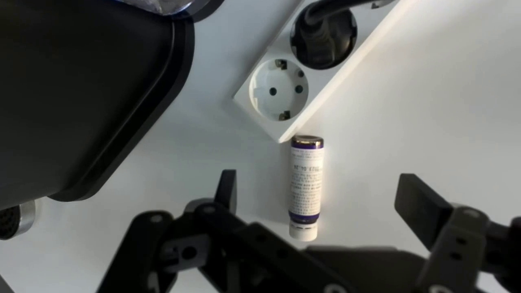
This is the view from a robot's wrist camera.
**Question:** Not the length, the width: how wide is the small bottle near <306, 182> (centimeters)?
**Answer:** 2 cm

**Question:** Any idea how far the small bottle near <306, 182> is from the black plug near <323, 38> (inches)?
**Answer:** 4 in

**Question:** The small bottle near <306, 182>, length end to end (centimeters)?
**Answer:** 8 cm

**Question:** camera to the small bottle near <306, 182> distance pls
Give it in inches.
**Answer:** 8 in

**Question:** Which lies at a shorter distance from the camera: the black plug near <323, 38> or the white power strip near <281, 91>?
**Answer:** the black plug

